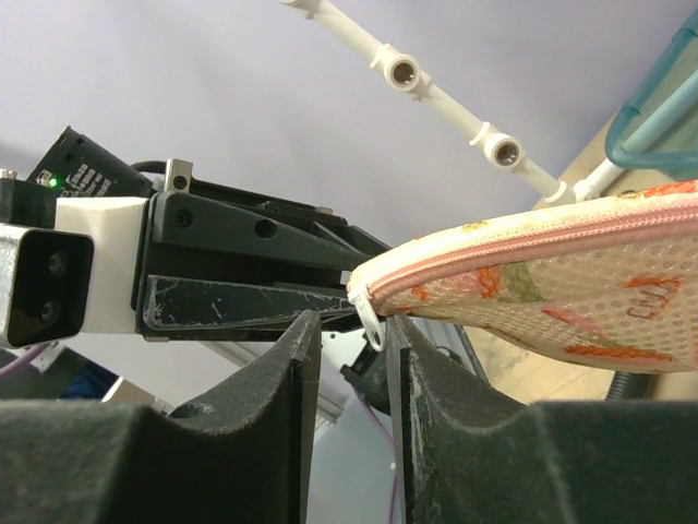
> If you measured straight from pixel (592,347) to pixel (265,192) with a ruler, what would you get? Use millimetres.
~690 mm
> Compared with pixel (592,347), is pixel (265,192) farther from the camera? Write 1 for yes and 0 for no.
1
> what's the real distance pixel (591,448) to pixel (325,469)
Use millimetres.
~855 mm
